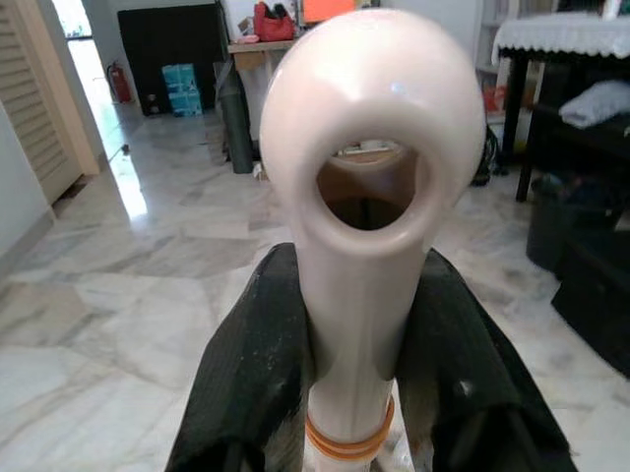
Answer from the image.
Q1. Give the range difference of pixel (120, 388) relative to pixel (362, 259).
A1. 969 mm

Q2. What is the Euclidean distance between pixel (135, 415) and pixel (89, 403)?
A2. 138 mm

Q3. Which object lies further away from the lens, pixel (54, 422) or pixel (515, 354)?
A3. pixel (54, 422)

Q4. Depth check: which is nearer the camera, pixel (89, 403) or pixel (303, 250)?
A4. pixel (303, 250)

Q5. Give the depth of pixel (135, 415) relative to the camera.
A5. 961 mm

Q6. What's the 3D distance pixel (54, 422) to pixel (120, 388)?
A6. 151 mm

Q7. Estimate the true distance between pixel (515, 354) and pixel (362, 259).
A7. 35 mm

